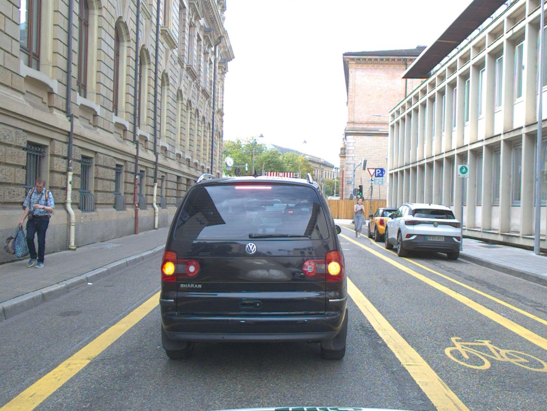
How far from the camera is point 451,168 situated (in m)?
29.0

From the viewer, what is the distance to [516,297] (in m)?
9.72

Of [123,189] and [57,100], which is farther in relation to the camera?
[123,189]

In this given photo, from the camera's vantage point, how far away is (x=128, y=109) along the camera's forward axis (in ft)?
70.1

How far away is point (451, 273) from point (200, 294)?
9552mm

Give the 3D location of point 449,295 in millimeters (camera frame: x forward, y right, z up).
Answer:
(9539, 3064, -1494)

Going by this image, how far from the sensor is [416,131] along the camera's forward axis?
36.7 metres

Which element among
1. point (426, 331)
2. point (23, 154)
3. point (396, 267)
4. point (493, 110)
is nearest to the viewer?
point (426, 331)

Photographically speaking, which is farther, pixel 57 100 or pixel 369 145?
pixel 369 145

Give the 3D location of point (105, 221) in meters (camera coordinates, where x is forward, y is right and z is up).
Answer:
(18.17, -5.49, -0.50)

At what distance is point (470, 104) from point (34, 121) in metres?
19.3

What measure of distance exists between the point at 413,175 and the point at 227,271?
33.6 m

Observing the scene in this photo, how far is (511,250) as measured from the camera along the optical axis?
18.4 metres

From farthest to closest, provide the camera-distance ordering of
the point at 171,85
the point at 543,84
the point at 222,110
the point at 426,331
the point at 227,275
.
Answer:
the point at 222,110
the point at 171,85
the point at 543,84
the point at 426,331
the point at 227,275

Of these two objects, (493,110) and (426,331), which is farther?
(493,110)

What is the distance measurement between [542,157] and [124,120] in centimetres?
1498

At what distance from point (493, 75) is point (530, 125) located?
4.98 metres

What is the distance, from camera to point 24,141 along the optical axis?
485 inches

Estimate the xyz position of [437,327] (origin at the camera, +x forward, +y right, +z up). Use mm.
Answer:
(7057, 2116, -1494)

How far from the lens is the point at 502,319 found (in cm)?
769

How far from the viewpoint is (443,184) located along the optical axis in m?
29.1

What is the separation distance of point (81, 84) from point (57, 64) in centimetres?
285

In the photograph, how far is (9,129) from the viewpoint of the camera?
38.5 feet
